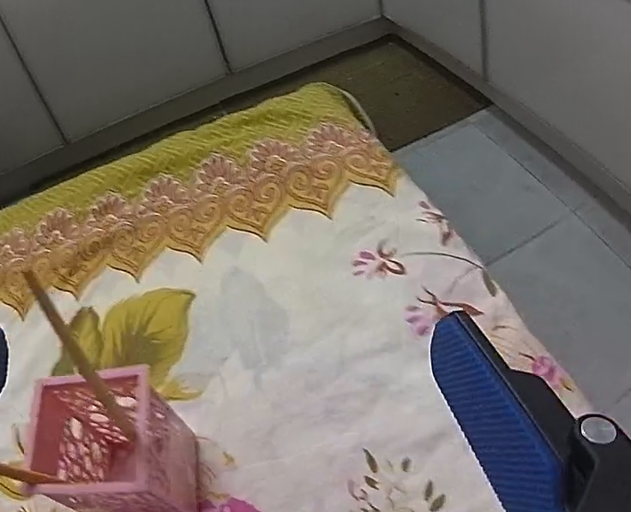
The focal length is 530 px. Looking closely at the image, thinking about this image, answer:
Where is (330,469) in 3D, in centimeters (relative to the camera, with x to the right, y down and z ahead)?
(1.4, 14.2, 33.3)

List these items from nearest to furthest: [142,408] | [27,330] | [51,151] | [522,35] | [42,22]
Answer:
[142,408], [27,330], [522,35], [42,22], [51,151]

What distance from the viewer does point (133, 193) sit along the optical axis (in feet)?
1.756

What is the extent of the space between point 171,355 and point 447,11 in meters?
0.856

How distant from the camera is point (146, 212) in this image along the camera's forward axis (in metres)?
0.517

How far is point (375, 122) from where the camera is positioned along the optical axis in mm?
1068

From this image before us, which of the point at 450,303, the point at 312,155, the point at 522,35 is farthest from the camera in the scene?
the point at 522,35

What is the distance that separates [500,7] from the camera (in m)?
0.786

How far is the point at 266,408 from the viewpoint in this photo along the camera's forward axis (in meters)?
0.370

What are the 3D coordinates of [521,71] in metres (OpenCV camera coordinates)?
(0.369, -0.301, 0.830)

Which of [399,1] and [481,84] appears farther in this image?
[399,1]

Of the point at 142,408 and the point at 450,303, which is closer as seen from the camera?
the point at 142,408

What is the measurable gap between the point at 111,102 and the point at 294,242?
0.791 meters

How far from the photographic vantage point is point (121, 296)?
1.487ft

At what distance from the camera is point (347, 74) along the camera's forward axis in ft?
3.910

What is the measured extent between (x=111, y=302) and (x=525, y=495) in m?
0.430

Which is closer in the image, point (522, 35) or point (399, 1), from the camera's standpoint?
point (522, 35)

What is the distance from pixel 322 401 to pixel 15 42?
0.935 meters

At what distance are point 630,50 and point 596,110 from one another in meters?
0.135

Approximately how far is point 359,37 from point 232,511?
1.149 metres

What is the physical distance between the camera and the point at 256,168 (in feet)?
1.737

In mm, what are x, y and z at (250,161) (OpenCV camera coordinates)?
(-66, -97, 537)

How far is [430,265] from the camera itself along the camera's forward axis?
42.3cm
